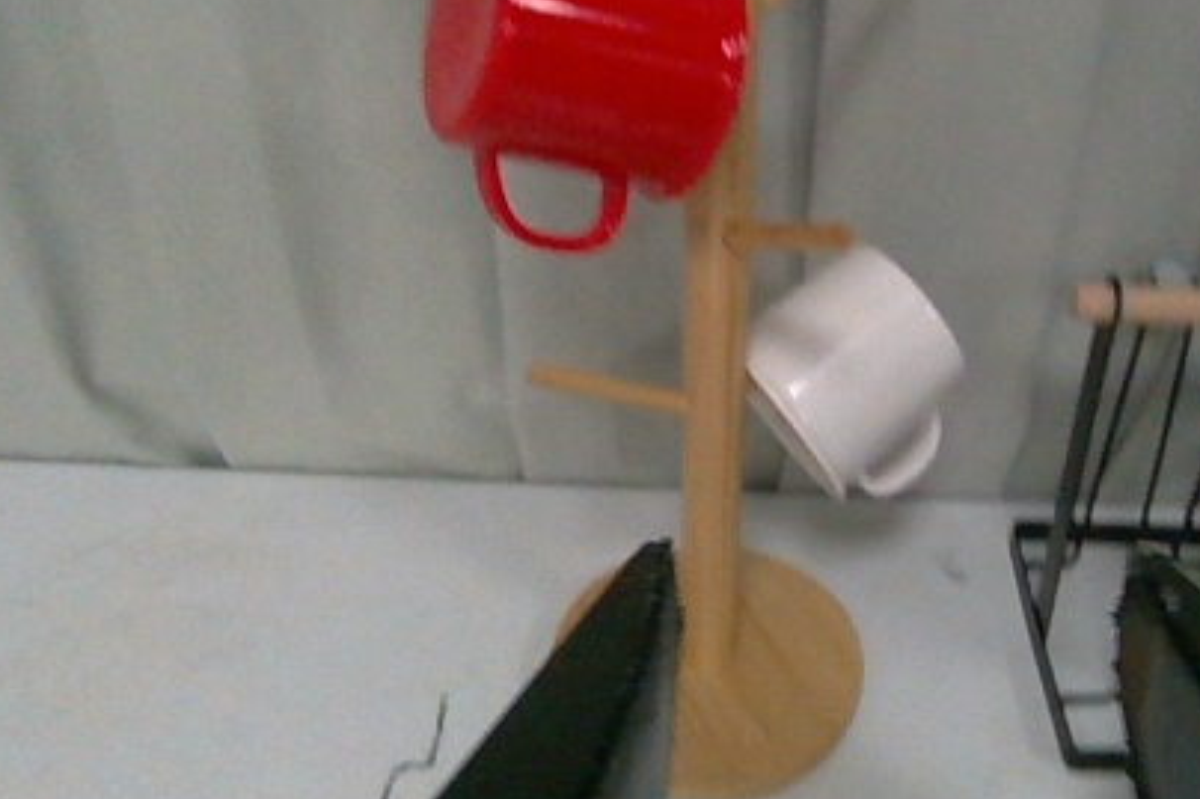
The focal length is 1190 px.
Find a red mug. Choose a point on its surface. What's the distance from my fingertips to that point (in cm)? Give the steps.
Where the fingertips would meet: pixel (872, 553), depth ≈ 10.2 cm
Red mug: pixel (586, 49), depth ≈ 30.4 cm
Forward = object depth − fingertip depth = 30.4 − 10.2 = 20.2 cm
Right of the fingertips ≈ -5.5 cm
Down from the fingertips ≈ -8.6 cm
Distance = √(forward² + right² + down²) = √(20.2² + (-5.5)² + (-8.6)²) = 22.6 cm
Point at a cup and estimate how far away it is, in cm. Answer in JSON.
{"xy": [850, 360], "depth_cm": 41.2}
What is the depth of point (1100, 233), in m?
0.49
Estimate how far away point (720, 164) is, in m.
0.36
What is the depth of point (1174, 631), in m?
0.09
